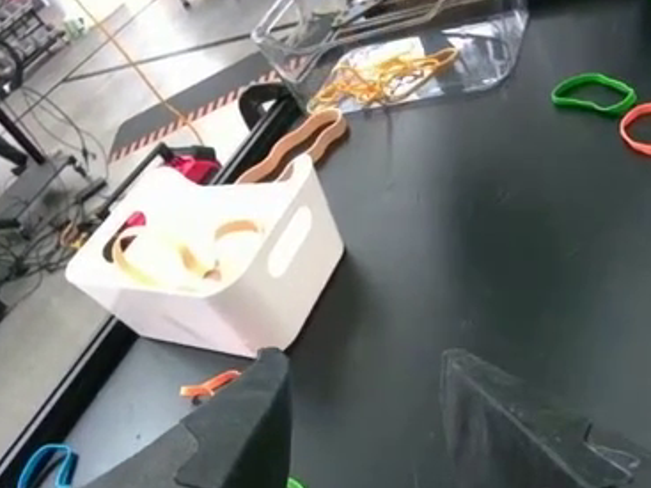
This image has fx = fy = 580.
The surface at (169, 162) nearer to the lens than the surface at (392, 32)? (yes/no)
no
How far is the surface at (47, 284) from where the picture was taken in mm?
2542
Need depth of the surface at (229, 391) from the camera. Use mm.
84
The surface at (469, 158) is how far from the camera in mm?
477
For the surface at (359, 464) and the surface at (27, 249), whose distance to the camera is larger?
surface at (27, 249)
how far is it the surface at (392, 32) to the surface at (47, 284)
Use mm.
2328
